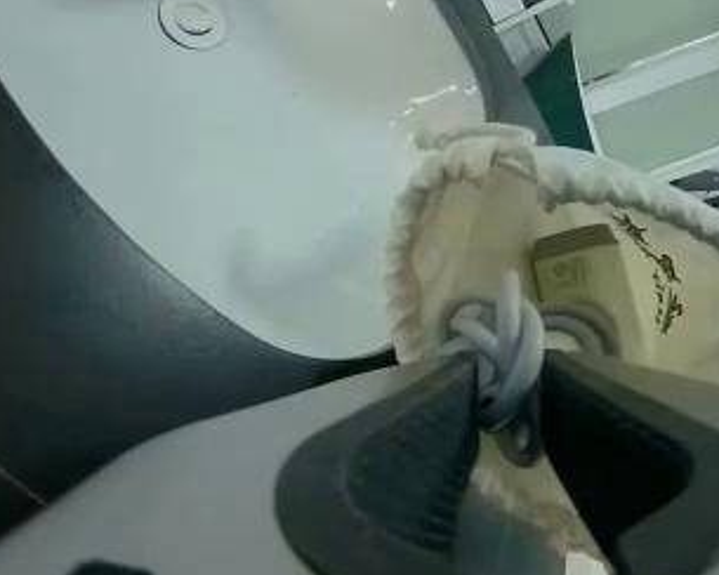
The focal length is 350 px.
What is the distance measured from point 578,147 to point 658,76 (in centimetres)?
99.1

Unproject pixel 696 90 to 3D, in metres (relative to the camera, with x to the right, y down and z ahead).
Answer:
(2.483, -1.405, 1.577)

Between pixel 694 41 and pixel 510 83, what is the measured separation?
280.8 cm

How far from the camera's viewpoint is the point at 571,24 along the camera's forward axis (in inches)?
68.96

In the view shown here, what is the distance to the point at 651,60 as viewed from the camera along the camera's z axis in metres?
1.62

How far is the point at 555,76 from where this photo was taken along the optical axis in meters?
1.62

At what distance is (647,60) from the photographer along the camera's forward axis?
1.64 metres

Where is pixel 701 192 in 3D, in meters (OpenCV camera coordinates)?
(3.219, -0.747, 2.282)

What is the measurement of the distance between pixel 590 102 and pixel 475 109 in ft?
8.87

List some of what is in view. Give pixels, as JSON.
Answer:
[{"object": "knotted pale drawstring", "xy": [496, 345]}]

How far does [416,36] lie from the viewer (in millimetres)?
239

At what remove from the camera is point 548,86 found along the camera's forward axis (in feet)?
5.54

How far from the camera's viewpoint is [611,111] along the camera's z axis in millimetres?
2082

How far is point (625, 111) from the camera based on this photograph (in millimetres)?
2018

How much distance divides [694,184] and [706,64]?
1.36m
